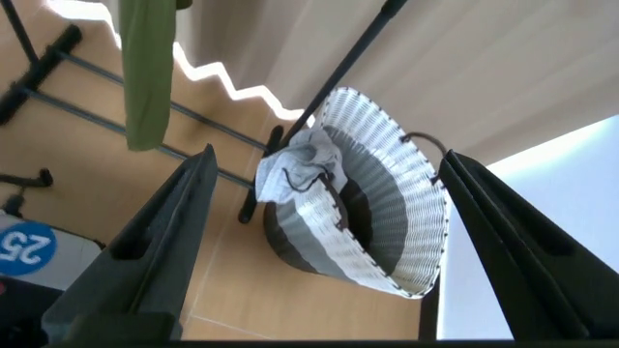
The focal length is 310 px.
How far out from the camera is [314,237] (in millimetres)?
767

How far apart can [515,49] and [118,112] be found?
111.8 centimetres

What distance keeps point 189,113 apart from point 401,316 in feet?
3.424

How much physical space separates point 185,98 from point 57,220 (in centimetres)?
49.7

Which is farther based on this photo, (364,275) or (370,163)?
(370,163)

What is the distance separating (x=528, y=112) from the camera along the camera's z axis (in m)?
0.951

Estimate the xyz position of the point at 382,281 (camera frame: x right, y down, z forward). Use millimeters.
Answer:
(159, 231, 678)

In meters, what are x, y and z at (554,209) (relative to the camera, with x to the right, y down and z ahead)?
(0.729, 0.102, 0.923)

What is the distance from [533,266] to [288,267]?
0.978 meters

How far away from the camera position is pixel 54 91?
86.7 cm

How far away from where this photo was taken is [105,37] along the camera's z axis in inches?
37.76

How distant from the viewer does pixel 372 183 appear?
39.12 inches

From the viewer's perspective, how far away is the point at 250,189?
1039mm

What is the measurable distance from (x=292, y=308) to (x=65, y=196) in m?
0.723

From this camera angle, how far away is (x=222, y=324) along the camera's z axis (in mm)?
901

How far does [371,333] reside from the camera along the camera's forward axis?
1.097m

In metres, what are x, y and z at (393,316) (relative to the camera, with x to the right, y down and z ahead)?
(0.310, 0.521, 1.149)

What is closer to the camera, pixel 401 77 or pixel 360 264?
pixel 360 264

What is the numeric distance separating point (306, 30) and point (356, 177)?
18.23 inches

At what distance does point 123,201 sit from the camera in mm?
876
